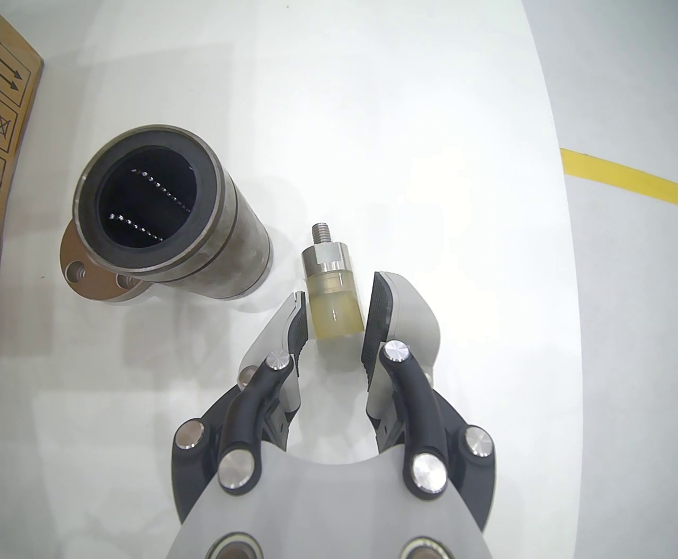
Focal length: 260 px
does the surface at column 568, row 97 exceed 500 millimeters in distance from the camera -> Yes
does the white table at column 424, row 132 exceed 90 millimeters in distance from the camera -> Yes
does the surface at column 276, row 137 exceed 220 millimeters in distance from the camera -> No
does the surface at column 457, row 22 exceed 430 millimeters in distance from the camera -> No
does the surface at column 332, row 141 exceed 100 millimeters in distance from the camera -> Yes
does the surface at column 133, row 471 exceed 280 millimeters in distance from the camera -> No
